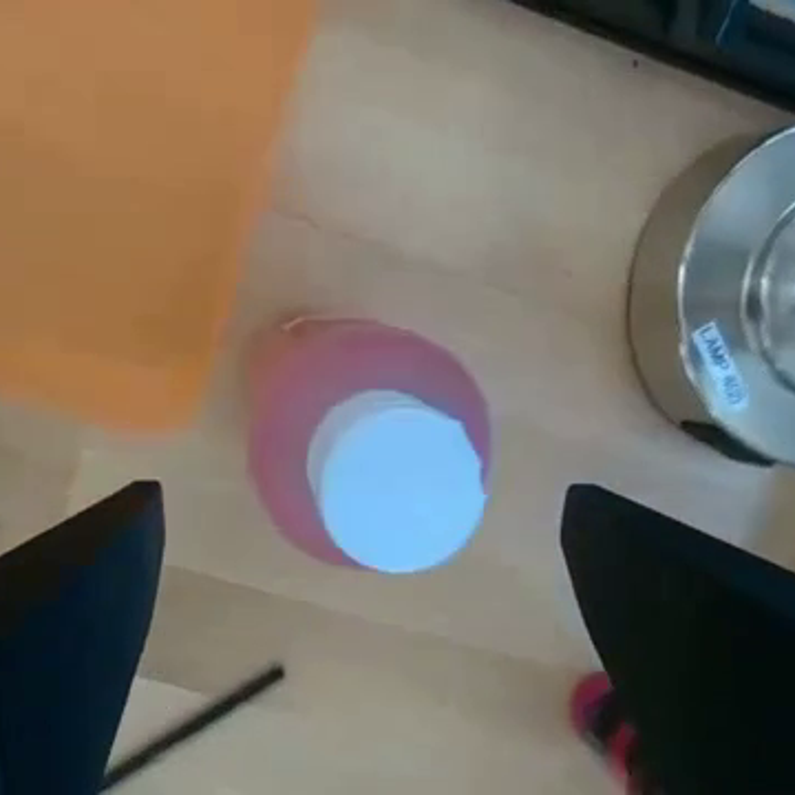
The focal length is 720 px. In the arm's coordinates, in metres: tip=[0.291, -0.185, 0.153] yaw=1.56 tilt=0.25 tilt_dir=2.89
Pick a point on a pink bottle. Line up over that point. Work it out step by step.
Pink bottle: pixel (367, 431)
Going straight down, the gripper lands at: (367, 505)
Gap right in the picture ≈ 0.000 m
Gap up in the picture ≈ 0.012 m
Picture right, in the arm's axes = (cos(yaw), sin(yaw)) = (cos(1.56), sin(1.56)) = (0.011, 1.000)
Picture up, in the arm's axes = (-sin(yaw), cos(yaw)) = (-1.000, 0.011)
Move = gap right · picture right + gap up · picture up = 0.000 · (0.011, 1.000) + 0.012 · (-1.000, 0.011) = (-0.012, 0.000) m
Goal = tip + move = (0.291, -0.185) + (-0.012, 0.000) = (0.279, -0.185) m
Distance to move = √((-0.012)² + 0.000²) = 0.012 m
Already lined up (within 0.02 m)? 0.012 < 0.02, so yes
